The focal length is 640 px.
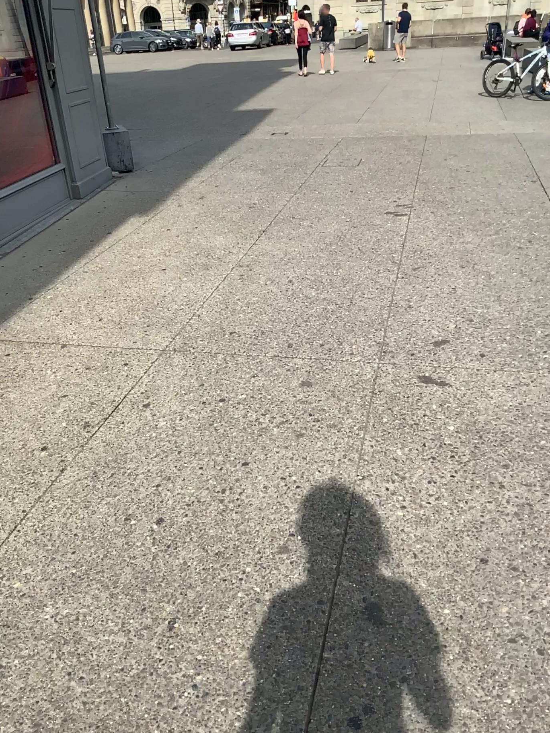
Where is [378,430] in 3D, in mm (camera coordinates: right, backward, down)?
(422, -2617, 260)

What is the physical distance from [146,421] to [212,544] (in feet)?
2.76

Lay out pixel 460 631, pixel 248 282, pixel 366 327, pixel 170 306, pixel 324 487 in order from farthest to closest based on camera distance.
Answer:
pixel 248 282 > pixel 170 306 > pixel 366 327 > pixel 324 487 > pixel 460 631

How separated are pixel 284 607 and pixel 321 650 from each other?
174mm

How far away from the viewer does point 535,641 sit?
1710 mm

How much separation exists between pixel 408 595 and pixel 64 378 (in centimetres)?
204

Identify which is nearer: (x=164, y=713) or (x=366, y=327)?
(x=164, y=713)

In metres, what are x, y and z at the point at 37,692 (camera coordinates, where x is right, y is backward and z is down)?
(-0.62, -1.68, 0.85)

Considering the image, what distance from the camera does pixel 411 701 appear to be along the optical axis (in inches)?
62.4

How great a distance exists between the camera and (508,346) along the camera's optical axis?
3186 millimetres

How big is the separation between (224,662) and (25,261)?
3912mm

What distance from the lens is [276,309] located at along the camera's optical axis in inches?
149

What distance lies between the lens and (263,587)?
6.35ft

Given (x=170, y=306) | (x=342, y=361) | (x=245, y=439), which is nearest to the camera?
(x=245, y=439)

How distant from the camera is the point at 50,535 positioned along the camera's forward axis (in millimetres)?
2186

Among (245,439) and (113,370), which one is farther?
(113,370)

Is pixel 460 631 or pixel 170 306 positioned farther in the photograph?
pixel 170 306

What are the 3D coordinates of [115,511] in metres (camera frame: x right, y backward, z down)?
(-0.56, -2.27, 0.51)

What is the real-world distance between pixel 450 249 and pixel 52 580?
346 centimetres

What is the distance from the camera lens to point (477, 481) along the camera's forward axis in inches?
90.3

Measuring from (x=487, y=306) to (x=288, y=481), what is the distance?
1.86 metres

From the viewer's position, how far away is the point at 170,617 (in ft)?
6.08

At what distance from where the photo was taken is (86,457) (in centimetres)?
258
